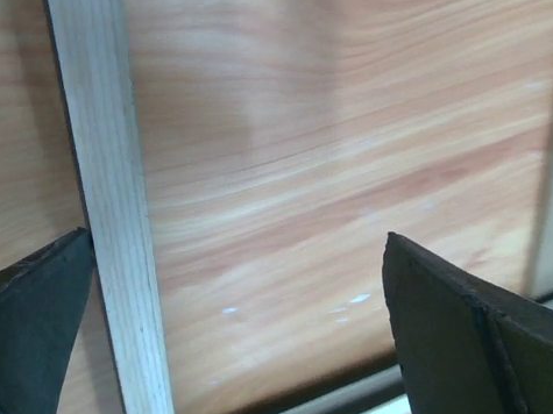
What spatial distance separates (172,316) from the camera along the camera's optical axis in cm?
20.2

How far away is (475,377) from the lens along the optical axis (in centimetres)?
9.5

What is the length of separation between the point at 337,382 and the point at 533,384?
8.23 inches

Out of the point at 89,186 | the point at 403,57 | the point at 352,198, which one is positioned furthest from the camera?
the point at 352,198

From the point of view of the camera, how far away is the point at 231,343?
0.225m

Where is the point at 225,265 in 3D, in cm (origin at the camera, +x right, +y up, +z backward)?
(-2.1, -2.3, -20.3)

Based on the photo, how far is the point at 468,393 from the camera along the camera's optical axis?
0.098m

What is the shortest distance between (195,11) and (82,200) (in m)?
0.070

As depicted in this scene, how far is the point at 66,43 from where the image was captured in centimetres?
13.1

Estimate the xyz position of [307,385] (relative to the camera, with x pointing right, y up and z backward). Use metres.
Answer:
(0.016, -0.092, -0.265)

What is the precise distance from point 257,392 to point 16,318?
0.567 feet

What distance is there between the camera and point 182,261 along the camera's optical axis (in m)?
0.192

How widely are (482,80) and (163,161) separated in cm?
14.5

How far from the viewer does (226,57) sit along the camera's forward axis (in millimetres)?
163

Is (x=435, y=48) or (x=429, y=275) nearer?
(x=429, y=275)

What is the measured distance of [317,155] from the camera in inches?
7.84

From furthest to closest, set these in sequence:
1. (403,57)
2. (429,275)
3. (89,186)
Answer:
(403,57)
(89,186)
(429,275)

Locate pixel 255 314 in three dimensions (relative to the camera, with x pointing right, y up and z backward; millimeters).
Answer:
(-10, -47, -223)

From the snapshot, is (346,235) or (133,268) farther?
(346,235)

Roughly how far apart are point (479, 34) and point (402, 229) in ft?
0.302

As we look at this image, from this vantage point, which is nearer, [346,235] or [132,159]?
[132,159]

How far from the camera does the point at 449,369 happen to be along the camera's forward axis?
10.6 cm

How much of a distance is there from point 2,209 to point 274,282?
113 millimetres
